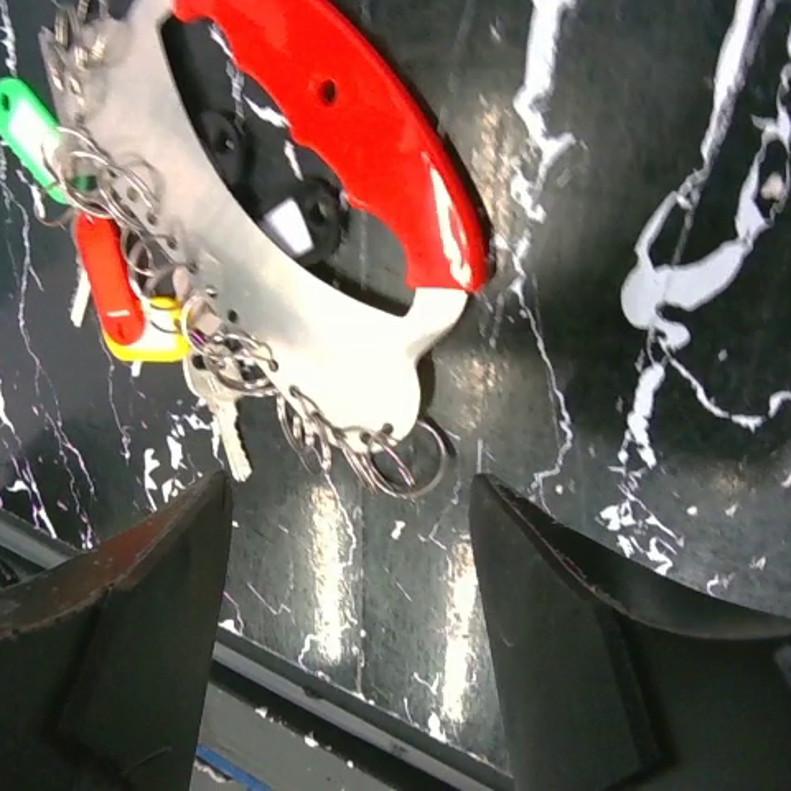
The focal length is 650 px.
If the robot picked up the glossy red plastic grip at <345, 106> and carried it to the silver key at <221, 399>, would that object end up farther from the camera or closer to it than where it started?
farther
So in this shot, is the green-tagged key at <27, 124> right or left of the glossy red plastic grip at <345, 106>?
left
Against the glossy red plastic grip at <345, 106>, is the silver key at <221, 399> positioned right or left in this shot?
left
